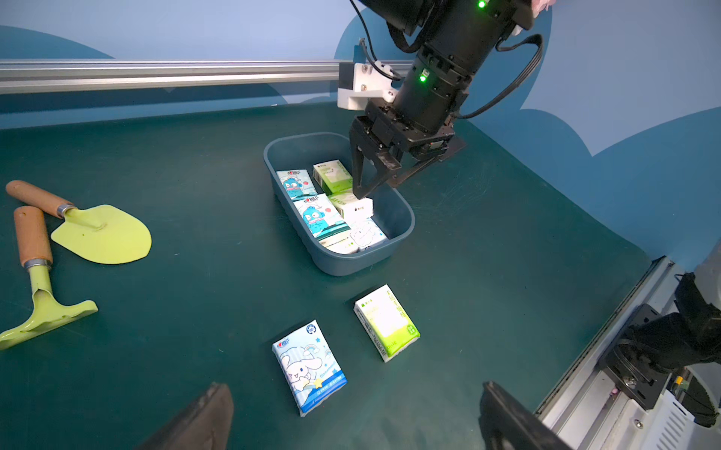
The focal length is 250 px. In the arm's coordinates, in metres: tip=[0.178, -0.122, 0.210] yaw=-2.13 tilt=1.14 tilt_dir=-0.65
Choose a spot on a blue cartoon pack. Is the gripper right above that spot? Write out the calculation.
Blue cartoon pack: pixel (309, 364)
Going straight down, the gripper lands at: (315, 427)
Error right in the picture ≈ -0.013 m
Error up in the picture ≈ 0.047 m
Picture right, in the arm's axes = (cos(yaw), sin(yaw)) = (cos(-2.13), sin(-2.13)) = (-0.531, -0.848)
Picture up, in the arm's axes = (-sin(yaw), cos(yaw)) = (0.848, -0.531)
Move = error right × picture right + error up × picture up = -0.013 × (-0.531, -0.848) + 0.047 × (0.848, -0.531) = (0.047, -0.014) m
Goal = tip + move = (0.178, -0.122) + (0.047, -0.014) = (0.225, -0.136) m
Length of the move = √(0.047² + (-0.014)²) = 0.049 m
Lined up (within 0.02 m)? 0.049 ≥ 0.02, so no
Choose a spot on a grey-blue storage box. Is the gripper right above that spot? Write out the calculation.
Grey-blue storage box: pixel (296, 152)
Going straight down, the gripper lands at: (315, 427)
Error right in the picture ≈ -0.070 m
Error up in the picture ≈ 0.359 m
Picture right, in the arm's axes = (cos(yaw), sin(yaw)) = (cos(-2.13), sin(-2.13)) = (-0.531, -0.848)
Picture up, in the arm's axes = (-sin(yaw), cos(yaw)) = (0.848, -0.531)
Move = error right × picture right + error up × picture up = -0.070 × (-0.531, -0.848) + 0.359 × (0.848, -0.531) = (0.342, -0.131) m
Goal = tip + move = (0.178, -0.122) + (0.342, -0.131) = (0.520, -0.253) m
Length of the move = √(0.342² + (-0.131)²) = 0.366 m
Lined up (within 0.02 m)? 0.366 ≥ 0.02, so no
